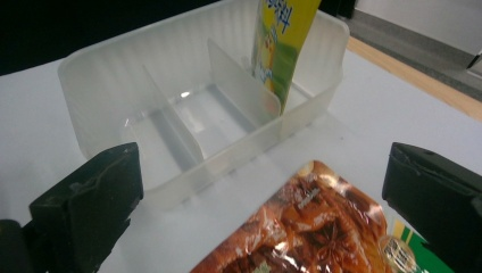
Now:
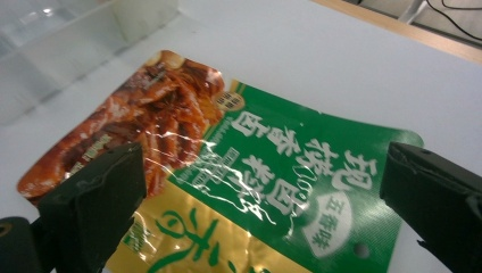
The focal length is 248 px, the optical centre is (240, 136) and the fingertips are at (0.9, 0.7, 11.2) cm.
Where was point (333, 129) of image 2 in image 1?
out of view
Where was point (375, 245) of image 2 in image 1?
out of view
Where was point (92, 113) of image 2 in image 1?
[245, 222]
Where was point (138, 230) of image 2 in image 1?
out of view
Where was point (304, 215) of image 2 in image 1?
out of view
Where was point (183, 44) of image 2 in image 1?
[332, 153]
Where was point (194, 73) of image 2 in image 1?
[351, 199]
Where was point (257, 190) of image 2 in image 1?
out of view
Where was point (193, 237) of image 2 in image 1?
out of view
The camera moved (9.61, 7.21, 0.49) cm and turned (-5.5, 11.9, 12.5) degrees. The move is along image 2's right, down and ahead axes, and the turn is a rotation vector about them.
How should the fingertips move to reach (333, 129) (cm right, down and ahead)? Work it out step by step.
Match in image 1: out of view, so can't triangulate
Estimated depth ≈ 17.7 cm
Right of the camera = (x − centre x) × depth / focal length = (333 − 240) × 17.7 / 248 = 6.6 cm
Down from the camera = (y − centre y) × depth / focal length = (129 − 136) × 17.7 / 248 = -0.5 cm
Offset = (right, down, depth) − fingertips = (6.6, -0.5, 17.7) − (0.9, 0.7, 11.2) = (5.7, -1.2, 6.5) cm
Between the fingers? no
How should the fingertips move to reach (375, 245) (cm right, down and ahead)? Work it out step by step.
Match in image 1: out of view, so can't triangulate
Estimated depth ≈ 13.1 cm
Right of the camera = (x − centre x) × depth / focal length = (375 − 240) × 13.1 / 248 = 7.1 cm
Down from the camera = (y − centre y) × depth / focal length = (245 − 136) × 13.1 / 248 = 5.8 cm
Offset = (right, down, depth) − fingertips = (7.1, 5.8, 13.1) − (0.9, 0.7, 11.2) = (6.2, 5.1, 1.9) cm
Between the fingers? no
